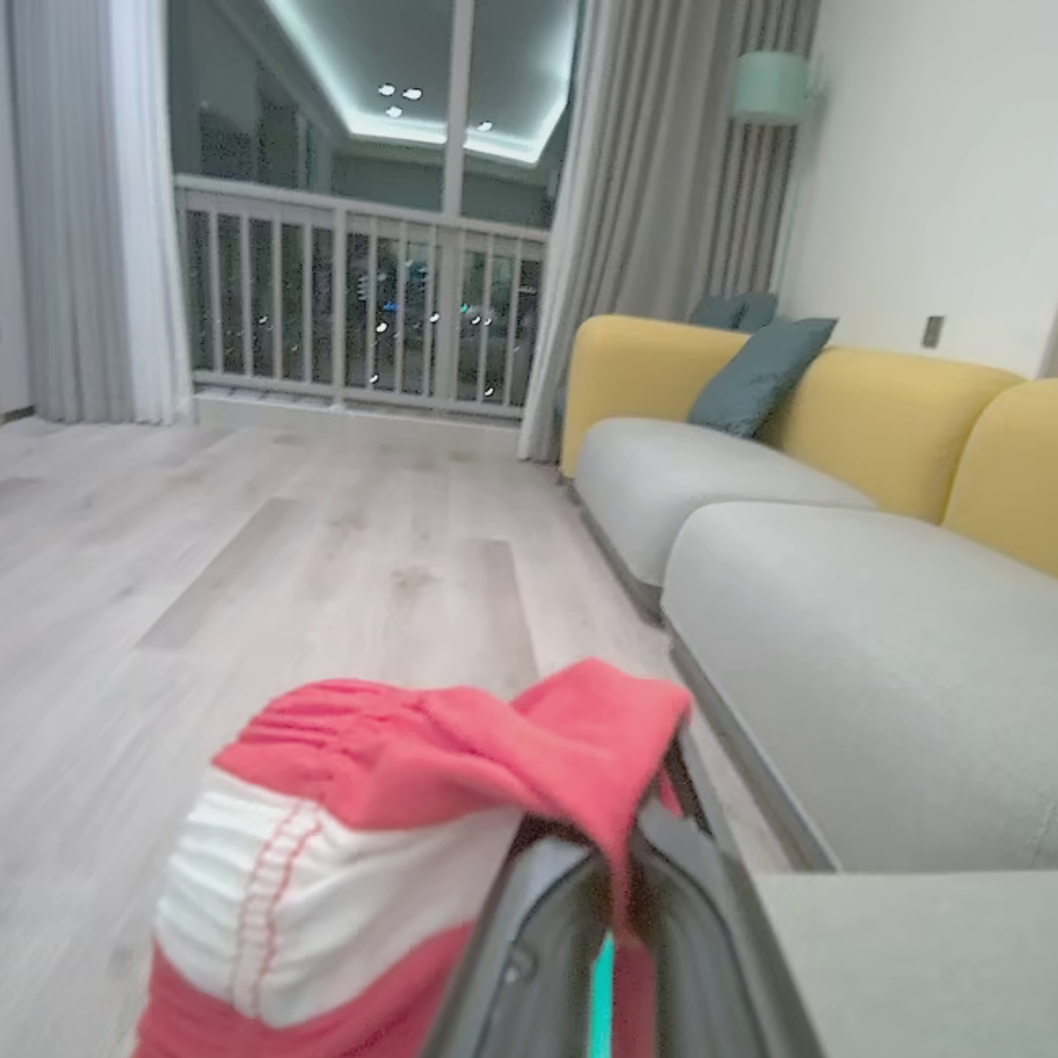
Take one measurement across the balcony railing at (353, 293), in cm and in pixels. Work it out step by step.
Real span ≈ 97.0 cm
Edge pixels: (343, 403), (363, 203)
Span in pixels = √((363 - 343)² + (403 - 203)²) = 201 px
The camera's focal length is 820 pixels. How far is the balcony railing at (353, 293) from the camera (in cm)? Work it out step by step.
Distance = focal length · real span / span in pixels = 820 · 97.0 / 201 = 395.7 cm
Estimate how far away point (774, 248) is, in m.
4.048
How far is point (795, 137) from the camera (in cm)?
393.5
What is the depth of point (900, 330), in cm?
287.5
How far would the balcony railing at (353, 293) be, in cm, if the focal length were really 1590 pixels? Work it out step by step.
Distance = focal length · real span / span in pixels = 1590 · 97.0 / 201 = 767.3 cm
